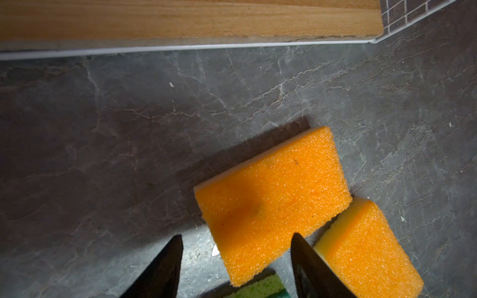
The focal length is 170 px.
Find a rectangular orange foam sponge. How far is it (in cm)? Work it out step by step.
Position in the image: (277, 196)
Edges: (213, 238), (343, 173)
Apparent span = sqrt((343 - 213)^2 + (238 - 173)^2) = 145 px
Real span: about 11.6 cm
Depth = focal length * real span / apparent span = 170 * 11.6 / 145 = 13.6 cm
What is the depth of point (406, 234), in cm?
19.8
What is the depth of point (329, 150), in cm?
13.9
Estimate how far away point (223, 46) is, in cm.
12.7
